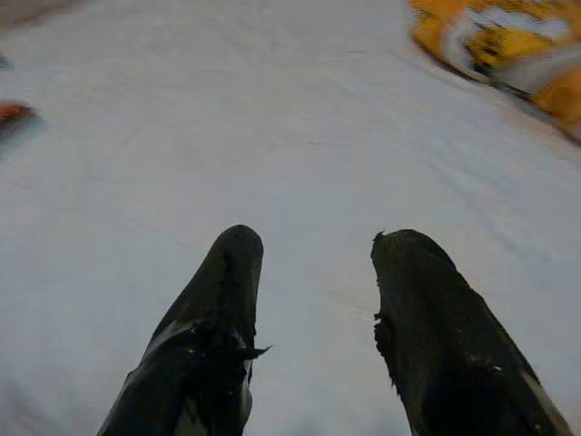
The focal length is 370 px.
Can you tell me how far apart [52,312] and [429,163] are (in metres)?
0.371

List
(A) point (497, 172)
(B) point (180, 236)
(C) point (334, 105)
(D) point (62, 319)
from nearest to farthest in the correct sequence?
(D) point (62, 319), (B) point (180, 236), (A) point (497, 172), (C) point (334, 105)

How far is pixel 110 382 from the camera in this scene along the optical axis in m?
0.243

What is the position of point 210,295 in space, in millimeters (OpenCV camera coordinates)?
(-15, 15, 69)

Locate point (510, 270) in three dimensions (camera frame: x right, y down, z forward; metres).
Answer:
(0.177, 0.046, 0.295)

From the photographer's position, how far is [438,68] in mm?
567

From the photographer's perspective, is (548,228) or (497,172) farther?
(497,172)

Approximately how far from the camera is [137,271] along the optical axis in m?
0.296

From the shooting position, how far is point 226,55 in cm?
60.1

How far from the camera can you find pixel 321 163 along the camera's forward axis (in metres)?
0.396

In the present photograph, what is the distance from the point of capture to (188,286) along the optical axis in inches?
2.96

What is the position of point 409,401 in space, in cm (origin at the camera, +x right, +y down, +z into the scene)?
(2.4, 3.8, 7.3)

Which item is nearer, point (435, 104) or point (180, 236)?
point (180, 236)

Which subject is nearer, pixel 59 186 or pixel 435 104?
pixel 59 186

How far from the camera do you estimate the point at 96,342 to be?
0.258m

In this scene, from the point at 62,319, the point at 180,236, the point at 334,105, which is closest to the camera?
the point at 62,319

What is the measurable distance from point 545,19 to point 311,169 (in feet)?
2.045

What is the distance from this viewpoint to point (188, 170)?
1.272ft

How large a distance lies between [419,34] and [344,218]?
468 millimetres

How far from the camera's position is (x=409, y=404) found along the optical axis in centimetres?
7.3

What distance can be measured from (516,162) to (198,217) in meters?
0.340

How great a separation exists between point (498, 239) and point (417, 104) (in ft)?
0.776

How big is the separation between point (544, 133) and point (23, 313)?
552mm
